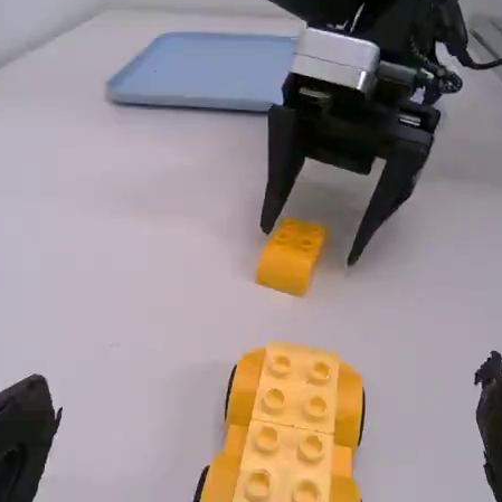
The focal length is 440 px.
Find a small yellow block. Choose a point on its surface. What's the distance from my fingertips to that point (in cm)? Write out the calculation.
Where the fingertips would meet: pixel (266, 397), depth ≈ 9.5 cm
Small yellow block: pixel (291, 254), depth ≈ 26.7 cm
Ahead = object depth − fingertip depth = 26.7 − 9.5 = 17.2 cm
Right of the fingertips ≈ 1.6 cm
Down from the fingertips ≈ -2.5 cm
Total distance = √(ahead² + right² + down²) = √(17.2² + 1.6² + (-2.5)²) = 17.5 cm
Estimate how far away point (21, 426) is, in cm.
8.2
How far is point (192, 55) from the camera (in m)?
0.621
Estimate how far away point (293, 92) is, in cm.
27.5
